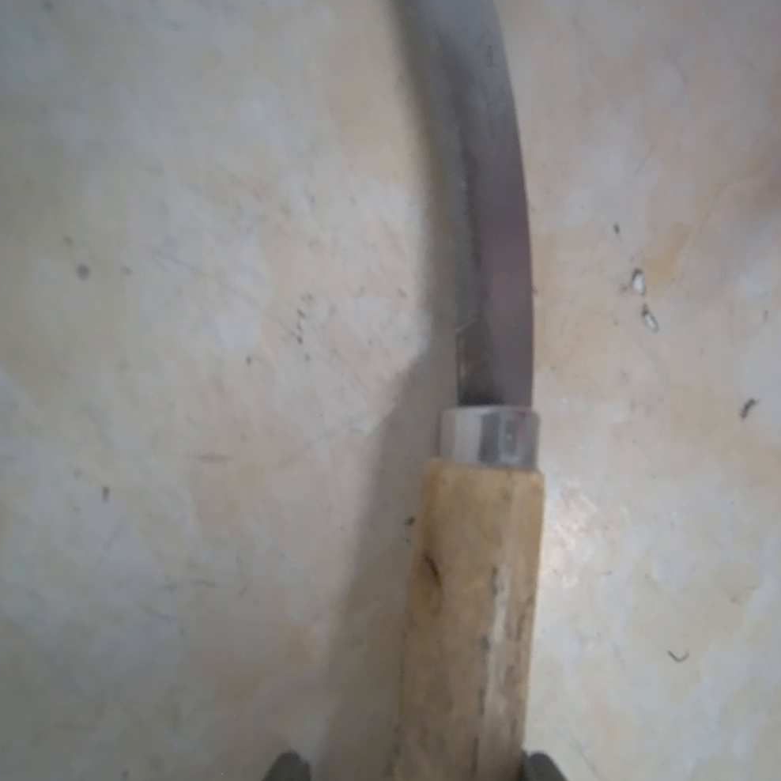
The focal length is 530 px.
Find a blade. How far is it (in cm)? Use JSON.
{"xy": [471, 104], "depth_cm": 8.2}
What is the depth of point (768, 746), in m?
0.124
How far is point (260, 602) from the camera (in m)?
0.087
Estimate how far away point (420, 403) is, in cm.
9.1
